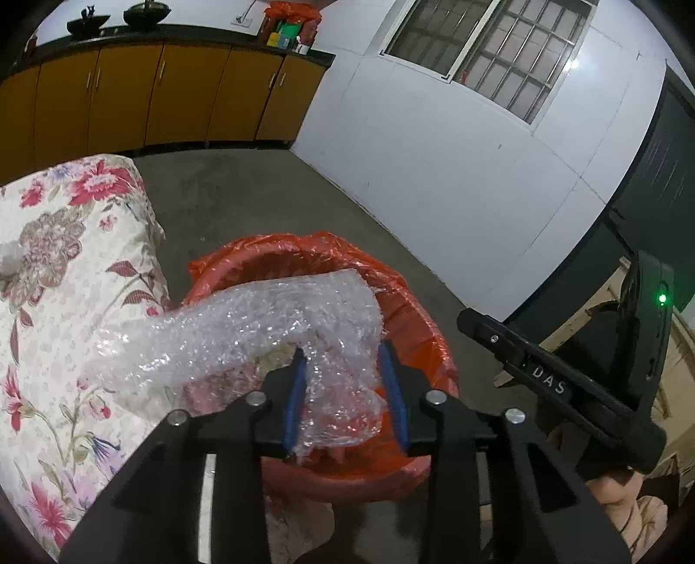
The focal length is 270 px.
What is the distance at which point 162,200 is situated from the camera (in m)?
0.97

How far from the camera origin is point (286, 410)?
0.07m

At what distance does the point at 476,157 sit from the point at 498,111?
0.29 meters

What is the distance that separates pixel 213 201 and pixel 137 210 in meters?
0.99

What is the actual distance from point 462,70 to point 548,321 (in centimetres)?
149.5

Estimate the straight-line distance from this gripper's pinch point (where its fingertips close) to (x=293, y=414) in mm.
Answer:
58

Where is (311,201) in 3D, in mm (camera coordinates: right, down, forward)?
(-193, -461, 1455)

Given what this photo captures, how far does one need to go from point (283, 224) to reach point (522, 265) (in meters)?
1.18

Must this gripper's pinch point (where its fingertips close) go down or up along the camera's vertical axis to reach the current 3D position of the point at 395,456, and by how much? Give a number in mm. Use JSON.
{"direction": "down", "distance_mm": 127}

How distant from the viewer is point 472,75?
1.09m

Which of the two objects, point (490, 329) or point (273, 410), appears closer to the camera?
point (273, 410)

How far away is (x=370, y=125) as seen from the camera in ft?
4.69

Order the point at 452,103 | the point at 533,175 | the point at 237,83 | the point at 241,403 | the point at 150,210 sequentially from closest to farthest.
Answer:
the point at 241,403, the point at 150,210, the point at 533,175, the point at 452,103, the point at 237,83

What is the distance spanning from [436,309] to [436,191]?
0.62 meters

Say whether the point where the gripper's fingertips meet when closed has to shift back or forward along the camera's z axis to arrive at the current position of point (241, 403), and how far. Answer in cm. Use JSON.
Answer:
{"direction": "back", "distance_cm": 5.7}

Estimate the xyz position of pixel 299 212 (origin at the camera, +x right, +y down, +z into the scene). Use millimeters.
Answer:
(-237, -367, 1332)

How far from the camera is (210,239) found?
95.4 centimetres

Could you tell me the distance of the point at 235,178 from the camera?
132.5 centimetres

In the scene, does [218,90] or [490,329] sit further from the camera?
[218,90]

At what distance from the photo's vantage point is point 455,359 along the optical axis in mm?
1040

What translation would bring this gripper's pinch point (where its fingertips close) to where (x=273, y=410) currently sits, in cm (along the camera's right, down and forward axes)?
(-2.2, 0.5, -5.6)

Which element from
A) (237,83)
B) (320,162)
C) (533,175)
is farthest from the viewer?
(320,162)

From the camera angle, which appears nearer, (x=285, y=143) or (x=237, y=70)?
(x=237, y=70)

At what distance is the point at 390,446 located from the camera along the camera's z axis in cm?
23.7

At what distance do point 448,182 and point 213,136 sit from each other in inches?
57.32

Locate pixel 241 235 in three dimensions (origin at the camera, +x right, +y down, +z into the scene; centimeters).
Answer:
(-43.4, -19.8, 103.7)

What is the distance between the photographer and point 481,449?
0.206 ft
